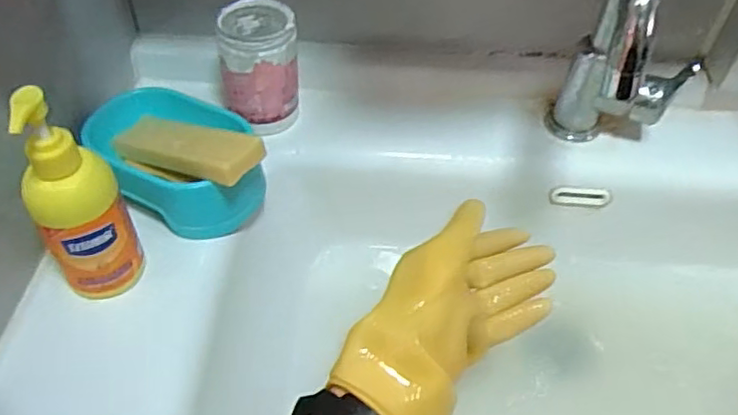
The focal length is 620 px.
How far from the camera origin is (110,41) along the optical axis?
1.887 feet

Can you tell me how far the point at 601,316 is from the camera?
60.7cm

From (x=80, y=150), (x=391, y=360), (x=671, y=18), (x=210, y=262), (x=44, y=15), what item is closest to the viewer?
(x=391, y=360)

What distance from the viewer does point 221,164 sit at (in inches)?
18.09

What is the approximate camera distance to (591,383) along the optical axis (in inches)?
22.94

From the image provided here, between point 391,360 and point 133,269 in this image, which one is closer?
point 391,360

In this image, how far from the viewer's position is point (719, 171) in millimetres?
627

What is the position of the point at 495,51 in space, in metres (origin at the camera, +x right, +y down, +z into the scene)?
(0.125, -0.159, 0.648)

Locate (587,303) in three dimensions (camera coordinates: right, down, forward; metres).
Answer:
(0.202, 0.090, 0.611)

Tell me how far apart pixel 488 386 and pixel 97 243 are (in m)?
0.36

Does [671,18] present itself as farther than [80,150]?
Yes

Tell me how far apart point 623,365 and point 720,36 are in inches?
12.50

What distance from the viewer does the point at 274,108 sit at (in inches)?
23.16

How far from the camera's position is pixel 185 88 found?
64.8 centimetres

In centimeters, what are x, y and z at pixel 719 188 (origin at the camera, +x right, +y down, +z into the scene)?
(32.6, -1.8, 62.4)

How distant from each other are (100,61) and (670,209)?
1.818 ft

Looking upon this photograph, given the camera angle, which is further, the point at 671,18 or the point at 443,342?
the point at 671,18

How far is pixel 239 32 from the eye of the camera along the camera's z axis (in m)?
0.59

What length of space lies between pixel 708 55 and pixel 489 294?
1.160 ft

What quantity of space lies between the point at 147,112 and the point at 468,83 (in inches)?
12.68

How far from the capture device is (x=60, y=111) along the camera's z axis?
493 mm

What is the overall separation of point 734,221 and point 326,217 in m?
0.38

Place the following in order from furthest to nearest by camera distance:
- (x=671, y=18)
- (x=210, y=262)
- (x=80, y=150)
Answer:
(x=671, y=18), (x=210, y=262), (x=80, y=150)
